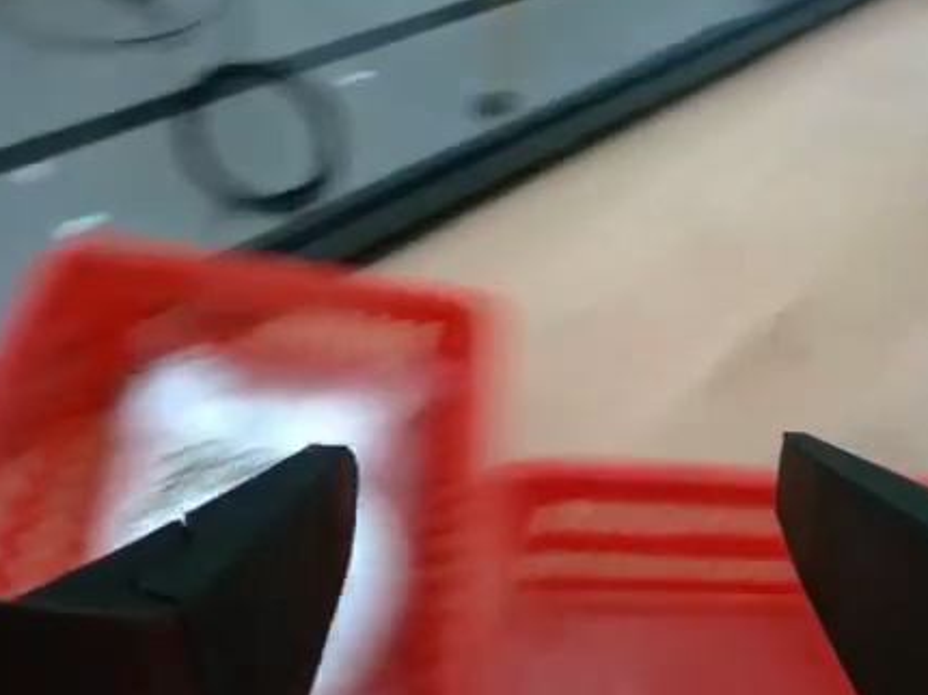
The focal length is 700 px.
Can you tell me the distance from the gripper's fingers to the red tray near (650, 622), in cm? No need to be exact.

About 12 centimetres.

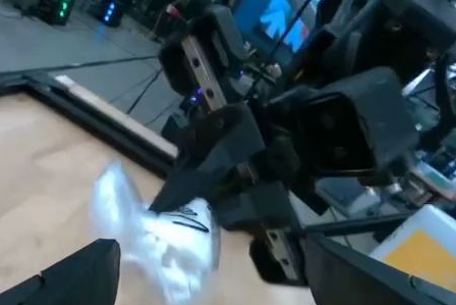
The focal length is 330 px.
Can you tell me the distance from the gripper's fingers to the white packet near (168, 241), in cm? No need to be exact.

About 5 centimetres.

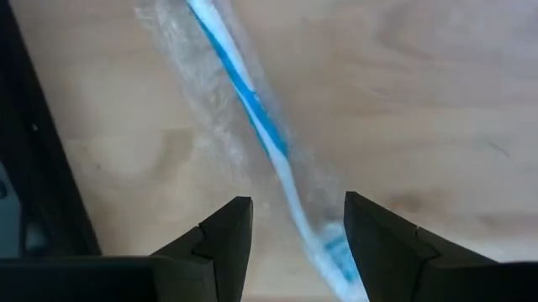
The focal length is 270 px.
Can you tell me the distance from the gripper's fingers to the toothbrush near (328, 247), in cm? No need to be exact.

About 4 centimetres.

